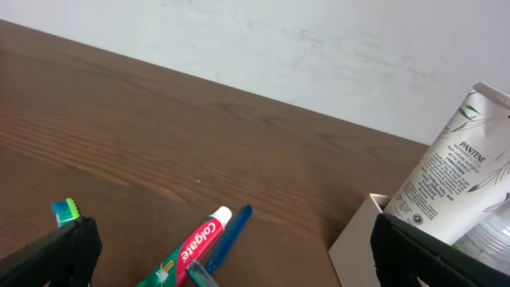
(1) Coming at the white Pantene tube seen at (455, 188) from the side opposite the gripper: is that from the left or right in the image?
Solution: right
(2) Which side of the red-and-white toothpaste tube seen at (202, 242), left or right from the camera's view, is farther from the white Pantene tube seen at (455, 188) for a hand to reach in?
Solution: left
